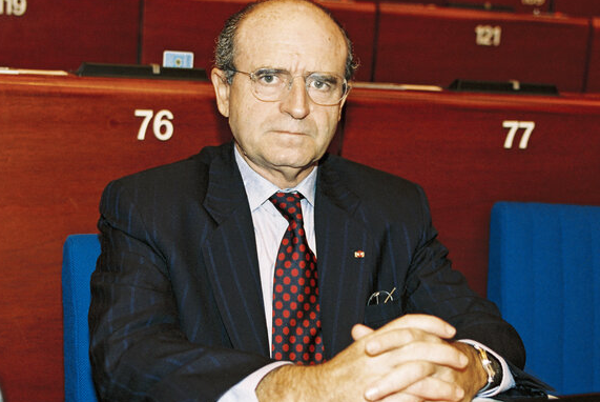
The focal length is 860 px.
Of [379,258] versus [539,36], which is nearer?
[379,258]

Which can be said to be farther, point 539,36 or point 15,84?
point 539,36

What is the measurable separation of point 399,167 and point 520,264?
37 centimetres

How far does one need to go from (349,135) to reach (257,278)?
0.55 m

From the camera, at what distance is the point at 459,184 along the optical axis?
207cm

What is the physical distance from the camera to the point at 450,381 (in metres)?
1.36

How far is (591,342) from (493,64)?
2.18m

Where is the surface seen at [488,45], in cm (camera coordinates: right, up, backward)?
(84, 69, -387)

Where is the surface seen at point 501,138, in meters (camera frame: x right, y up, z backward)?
(0.48, 0.15, -2.07)

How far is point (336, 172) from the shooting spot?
1.79 metres

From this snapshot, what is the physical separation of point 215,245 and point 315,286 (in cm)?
21

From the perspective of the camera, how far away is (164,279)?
59.6 inches

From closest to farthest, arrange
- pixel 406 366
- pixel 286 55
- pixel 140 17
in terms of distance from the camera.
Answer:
pixel 406 366
pixel 286 55
pixel 140 17

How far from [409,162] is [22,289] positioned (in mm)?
915

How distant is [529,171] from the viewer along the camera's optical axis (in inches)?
82.3

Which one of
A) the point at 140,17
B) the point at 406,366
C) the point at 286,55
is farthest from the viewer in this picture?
the point at 140,17

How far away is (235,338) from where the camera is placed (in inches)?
59.5

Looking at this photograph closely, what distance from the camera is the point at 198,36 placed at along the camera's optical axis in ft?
11.7

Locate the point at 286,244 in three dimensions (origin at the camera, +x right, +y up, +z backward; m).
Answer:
(-0.03, -0.08, -1.63)

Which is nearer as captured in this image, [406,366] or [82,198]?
[406,366]

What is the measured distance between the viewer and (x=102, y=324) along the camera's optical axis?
4.66ft

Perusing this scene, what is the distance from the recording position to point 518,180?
2.09 meters

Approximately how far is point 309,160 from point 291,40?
9.1 inches
